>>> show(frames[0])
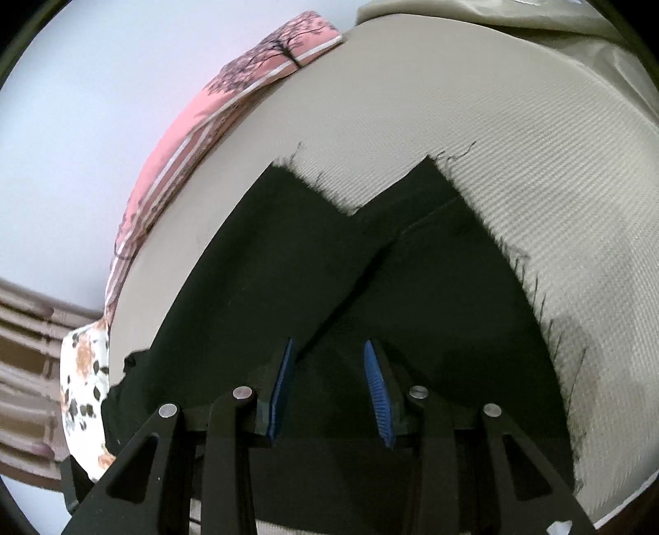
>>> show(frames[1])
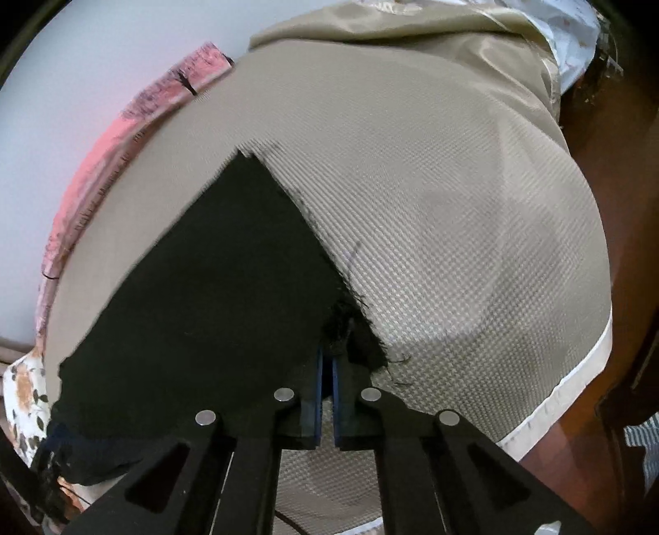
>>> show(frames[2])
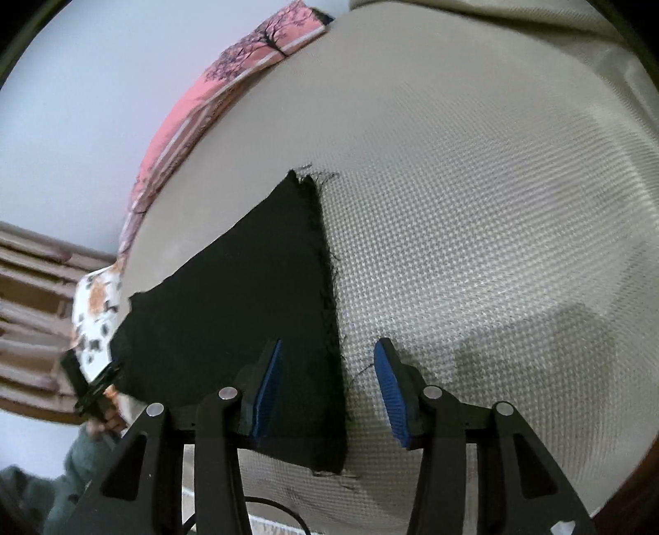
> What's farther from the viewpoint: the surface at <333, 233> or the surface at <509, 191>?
surface at <333, 233>
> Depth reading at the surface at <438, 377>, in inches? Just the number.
4.1
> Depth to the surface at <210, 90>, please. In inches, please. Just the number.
12.8
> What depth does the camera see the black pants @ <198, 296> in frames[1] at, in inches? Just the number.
6.9
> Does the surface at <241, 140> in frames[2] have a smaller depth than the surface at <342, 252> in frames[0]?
No
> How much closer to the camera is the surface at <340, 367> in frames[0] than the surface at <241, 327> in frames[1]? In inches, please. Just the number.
0.9
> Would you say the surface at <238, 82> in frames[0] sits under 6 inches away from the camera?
No
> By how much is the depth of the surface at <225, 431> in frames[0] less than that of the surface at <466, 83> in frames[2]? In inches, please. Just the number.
2.2
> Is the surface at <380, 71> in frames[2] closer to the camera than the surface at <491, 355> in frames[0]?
No
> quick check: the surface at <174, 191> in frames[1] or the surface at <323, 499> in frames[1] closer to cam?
surface at <323, 499> in frames[1]
